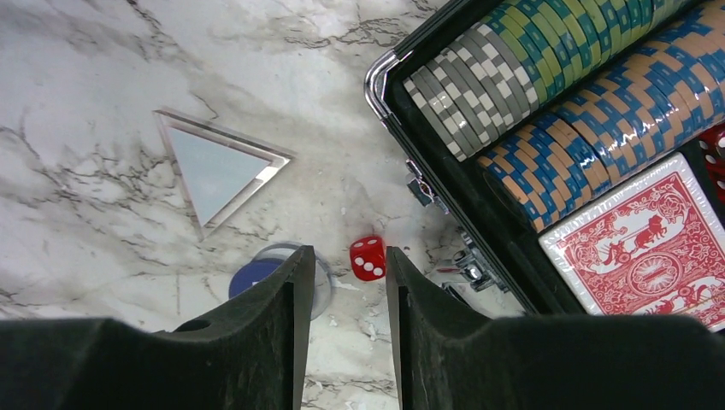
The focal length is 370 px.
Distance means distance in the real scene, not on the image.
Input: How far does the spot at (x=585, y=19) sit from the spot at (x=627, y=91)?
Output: Just about 3.1 cm.
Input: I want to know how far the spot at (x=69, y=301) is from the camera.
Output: Somewhere near 23.3 cm.
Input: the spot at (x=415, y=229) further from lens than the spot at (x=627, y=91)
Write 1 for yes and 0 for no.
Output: 1
